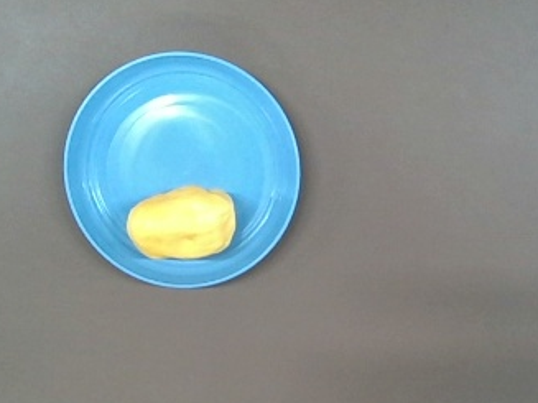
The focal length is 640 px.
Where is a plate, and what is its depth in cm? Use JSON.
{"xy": [173, 120], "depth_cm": 54.6}
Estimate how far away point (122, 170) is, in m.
0.551
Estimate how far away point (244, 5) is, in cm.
53.7
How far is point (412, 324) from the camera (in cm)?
59.1
